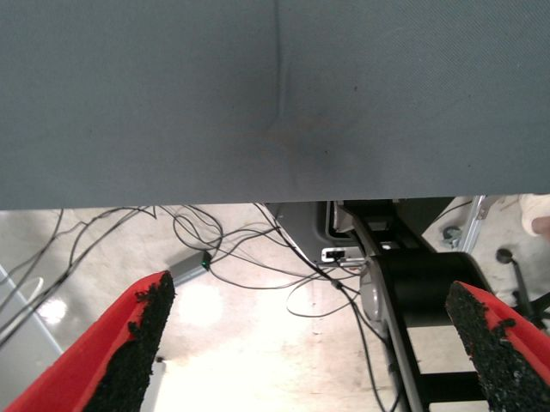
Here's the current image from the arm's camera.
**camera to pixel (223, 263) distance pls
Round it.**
The camera is 150 centimetres from pixel (223, 263).

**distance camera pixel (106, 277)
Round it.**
Its depth is about 154 centimetres.

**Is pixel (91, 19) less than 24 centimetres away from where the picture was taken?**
yes

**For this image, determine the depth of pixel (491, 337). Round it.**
It's roughly 8 centimetres from the lens.

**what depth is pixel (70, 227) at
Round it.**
Maybe 135 centimetres.

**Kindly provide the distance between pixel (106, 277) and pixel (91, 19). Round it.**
Somewhere around 159 centimetres.

